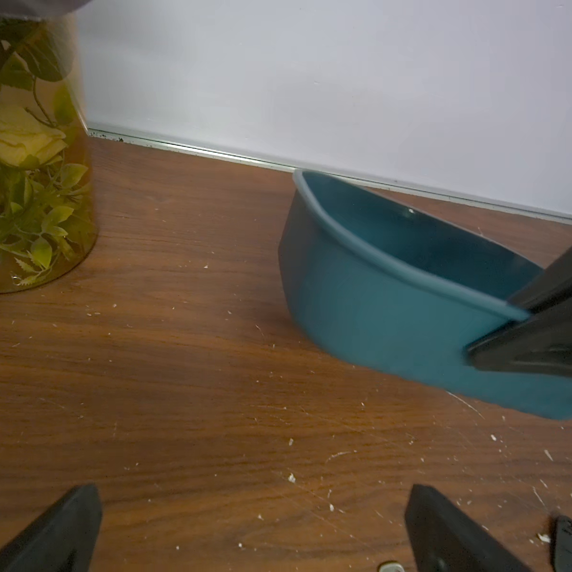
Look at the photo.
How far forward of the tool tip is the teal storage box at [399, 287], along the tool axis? approximately 3.0 inches
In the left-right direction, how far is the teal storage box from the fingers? right: 2.8 inches
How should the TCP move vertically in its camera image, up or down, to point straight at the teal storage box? up
